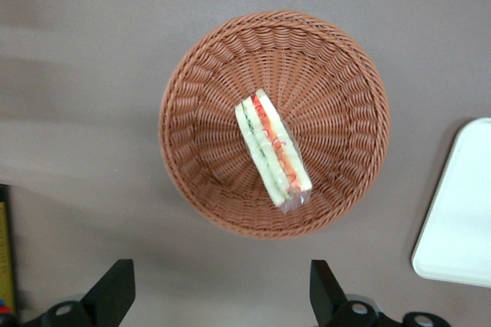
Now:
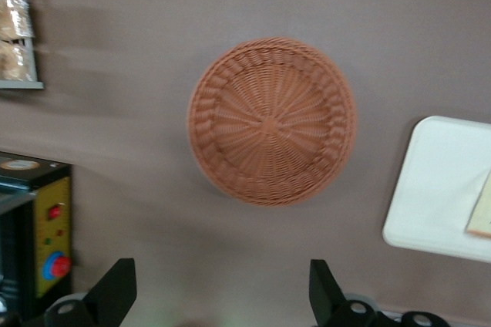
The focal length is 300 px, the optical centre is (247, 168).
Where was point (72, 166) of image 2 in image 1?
[8, 187]
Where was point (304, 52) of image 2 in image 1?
[322, 31]
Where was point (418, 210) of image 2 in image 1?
[457, 235]
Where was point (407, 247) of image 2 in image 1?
[440, 278]
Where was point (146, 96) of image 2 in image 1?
[103, 93]
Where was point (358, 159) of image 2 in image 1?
[384, 173]
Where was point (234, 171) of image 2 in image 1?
[225, 192]
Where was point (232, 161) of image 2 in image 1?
[222, 179]
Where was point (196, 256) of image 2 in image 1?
[178, 294]
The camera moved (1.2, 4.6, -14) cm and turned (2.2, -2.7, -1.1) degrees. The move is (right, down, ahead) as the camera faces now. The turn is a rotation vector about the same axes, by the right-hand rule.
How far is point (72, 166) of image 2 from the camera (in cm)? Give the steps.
In image 1: (8, 187)
Lens distortion: small
Corrected for the turn = (8, 187) rotated by (-2.2, 2.7, 1.1) degrees = (29, 193)
Shift in x = 29 - 72 = -43 px
Pixels from centre = 29 - 247 = -218 px
Depth = (focal length × move right - pixels from centre × move ahead) / shift = (300 × 1.2 - (-218) × (-14)) / (-43) = (360 - 3052) / (-43) = -2692 / (-43) = 62.6 cm
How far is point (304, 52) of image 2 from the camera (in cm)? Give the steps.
In image 1: (322, 31)
Lens distortion: small
Corrected for the turn = (322, 31) rotated by (-2.2, 2.7, 1.1) degrees = (338, 45)
Shift in x = 338 - 304 = 34 px
Pixels from centre = 338 - 247 = 91 px
Depth = (focal length × move right - pixels from centre × move ahead) / shift = (300 × 1.2 - 91 × (-14)) / 34 = (360 - (-1274)) / 34 = 1634 / 34 = 48.1 cm
